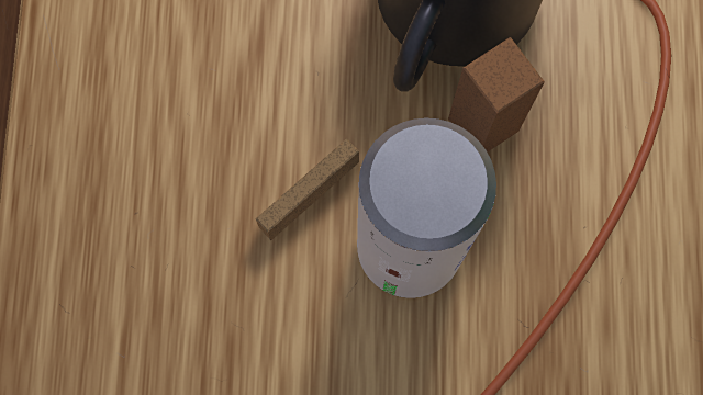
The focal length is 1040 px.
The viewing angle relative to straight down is 14 degrees.
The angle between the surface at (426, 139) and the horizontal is 0 degrees.
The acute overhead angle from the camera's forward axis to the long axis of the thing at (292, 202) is 47 degrees.
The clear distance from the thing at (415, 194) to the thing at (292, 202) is 0.023 m.
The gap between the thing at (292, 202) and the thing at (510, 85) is 0.052 m.
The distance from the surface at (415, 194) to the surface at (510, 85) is 0.098 m.
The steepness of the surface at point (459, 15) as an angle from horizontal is 90 degrees.
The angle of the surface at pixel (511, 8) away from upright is 0 degrees.
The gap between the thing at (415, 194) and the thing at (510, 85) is 0.032 m.
